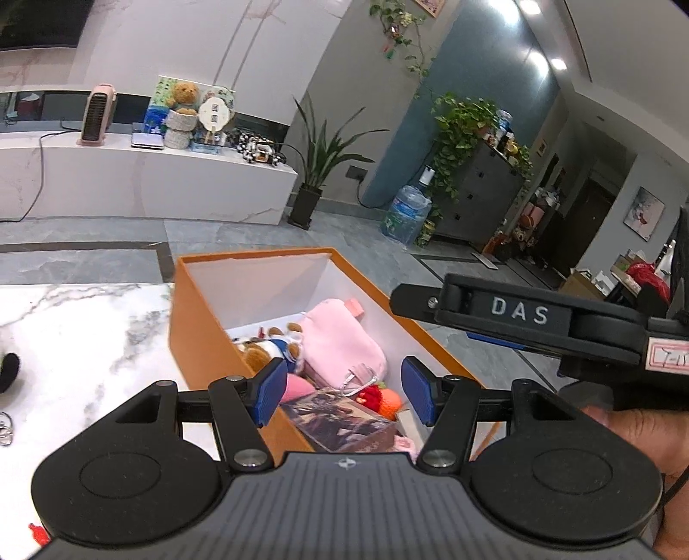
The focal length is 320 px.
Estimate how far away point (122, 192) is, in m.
1.035
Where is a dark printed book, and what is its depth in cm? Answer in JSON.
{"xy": [340, 420], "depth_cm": 22.6}
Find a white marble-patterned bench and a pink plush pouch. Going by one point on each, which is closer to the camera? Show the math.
White marble-patterned bench: pixel (78, 328), depth: about 26.4 cm
Pink plush pouch: pixel (345, 340), depth: about 36.7 cm
Compare the depths: 26.4 < 36.7
Closer to the camera: white marble-patterned bench
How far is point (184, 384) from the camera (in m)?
0.289
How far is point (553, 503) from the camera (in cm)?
4.0
